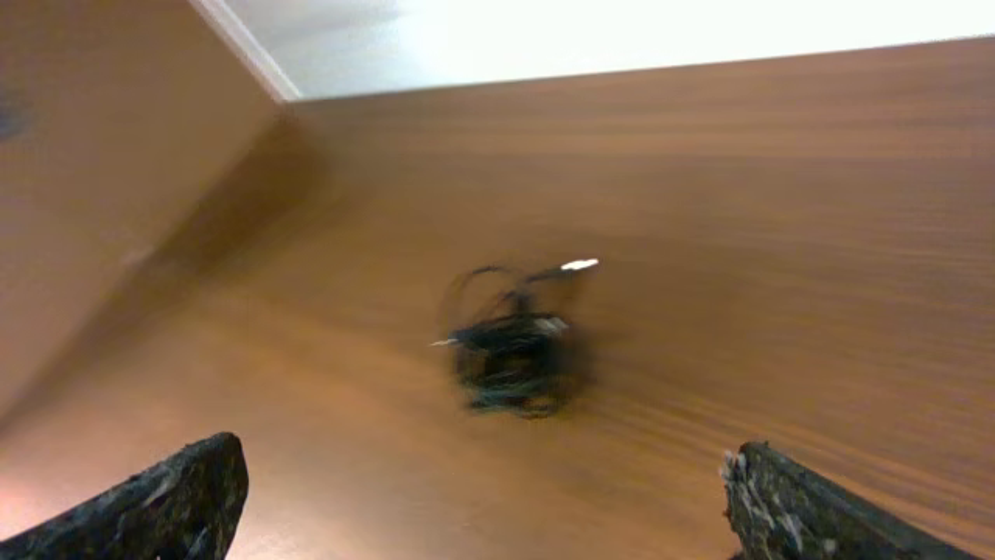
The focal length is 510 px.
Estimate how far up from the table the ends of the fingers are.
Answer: I'd estimate 258 mm.
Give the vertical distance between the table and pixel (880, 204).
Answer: It's 0 mm up.
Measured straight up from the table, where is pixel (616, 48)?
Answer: It's 22 mm up.
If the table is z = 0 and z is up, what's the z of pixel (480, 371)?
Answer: It's 15 mm up.
